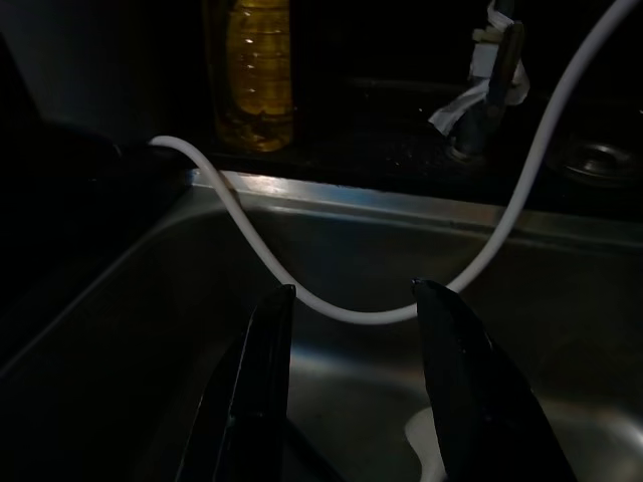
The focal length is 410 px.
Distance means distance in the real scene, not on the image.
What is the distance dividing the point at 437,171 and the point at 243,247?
18.7cm

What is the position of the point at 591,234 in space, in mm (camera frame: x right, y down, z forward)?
(215, 2, 323)

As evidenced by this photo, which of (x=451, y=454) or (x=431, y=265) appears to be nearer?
(x=451, y=454)

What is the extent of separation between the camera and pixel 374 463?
36.2cm

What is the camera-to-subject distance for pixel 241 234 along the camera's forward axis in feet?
1.203

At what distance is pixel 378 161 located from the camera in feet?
1.240

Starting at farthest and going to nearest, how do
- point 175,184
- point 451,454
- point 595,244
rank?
1. point 175,184
2. point 595,244
3. point 451,454

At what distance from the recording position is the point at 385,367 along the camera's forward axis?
1.340 feet

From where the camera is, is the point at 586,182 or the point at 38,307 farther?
the point at 586,182

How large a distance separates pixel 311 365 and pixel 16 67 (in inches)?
15.09

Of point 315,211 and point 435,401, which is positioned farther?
point 315,211

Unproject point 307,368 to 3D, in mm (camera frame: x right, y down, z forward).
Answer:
(-14, 142, 424)

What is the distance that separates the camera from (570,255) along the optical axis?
1.057 feet

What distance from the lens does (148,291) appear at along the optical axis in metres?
0.328

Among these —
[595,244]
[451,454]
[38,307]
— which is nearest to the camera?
[451,454]

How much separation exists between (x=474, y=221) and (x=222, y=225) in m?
0.218

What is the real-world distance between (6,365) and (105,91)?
227 mm

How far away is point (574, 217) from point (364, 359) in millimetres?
232

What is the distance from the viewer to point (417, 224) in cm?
34.4

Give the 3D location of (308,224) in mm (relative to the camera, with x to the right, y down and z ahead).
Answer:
(-11, -7, 359)

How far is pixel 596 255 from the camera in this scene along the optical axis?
31.7 centimetres

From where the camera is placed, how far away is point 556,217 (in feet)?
1.090

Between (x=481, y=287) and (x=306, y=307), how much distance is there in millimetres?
162
